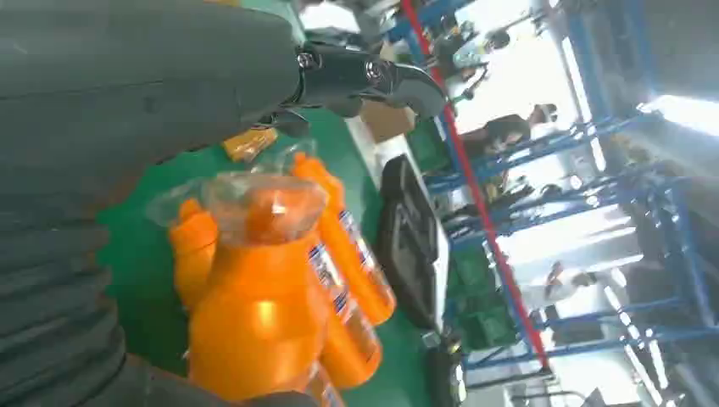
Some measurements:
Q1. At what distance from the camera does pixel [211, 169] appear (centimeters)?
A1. 41.1 cm

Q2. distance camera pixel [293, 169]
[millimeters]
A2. 525 mm

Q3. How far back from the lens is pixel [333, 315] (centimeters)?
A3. 41.8 cm

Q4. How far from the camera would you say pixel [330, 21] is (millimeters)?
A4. 992 mm

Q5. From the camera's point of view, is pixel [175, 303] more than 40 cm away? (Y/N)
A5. N

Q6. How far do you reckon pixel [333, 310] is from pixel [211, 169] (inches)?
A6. 8.4 in

